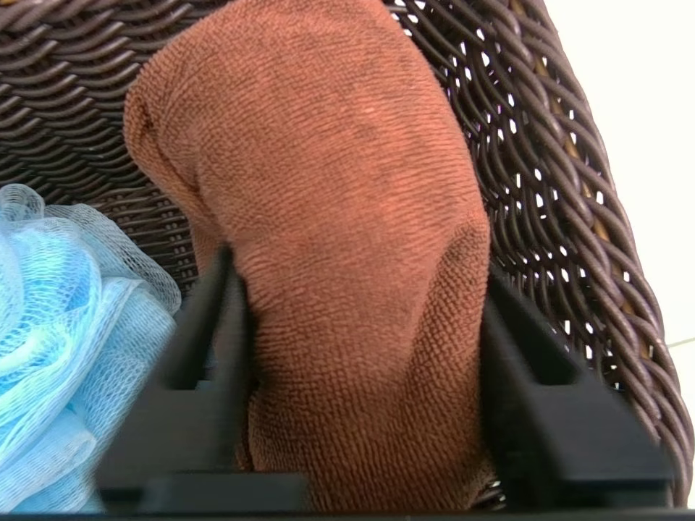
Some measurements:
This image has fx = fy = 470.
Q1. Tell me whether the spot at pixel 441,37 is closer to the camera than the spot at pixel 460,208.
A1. no

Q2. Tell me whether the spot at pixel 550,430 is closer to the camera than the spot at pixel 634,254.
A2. yes

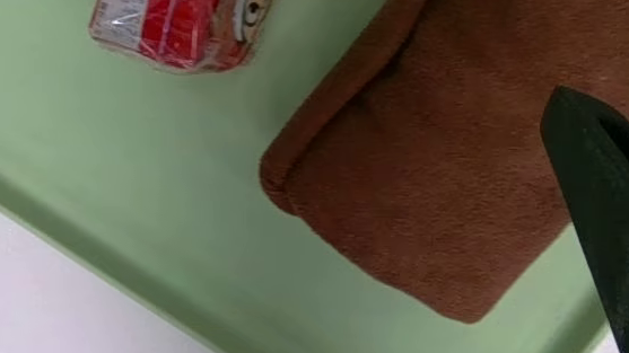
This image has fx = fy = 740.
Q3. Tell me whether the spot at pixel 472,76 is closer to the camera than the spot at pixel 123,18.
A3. no

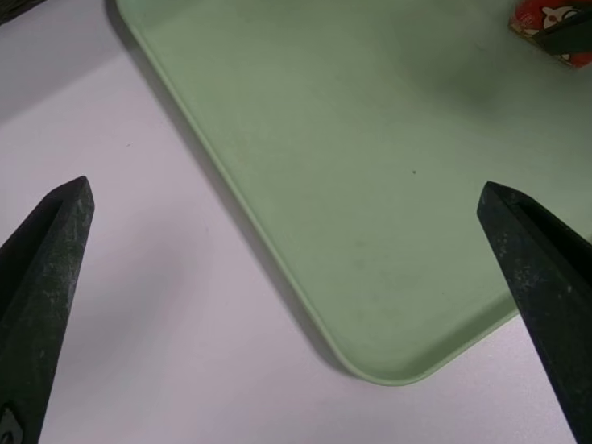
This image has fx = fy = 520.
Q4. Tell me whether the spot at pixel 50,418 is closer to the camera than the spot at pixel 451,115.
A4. yes

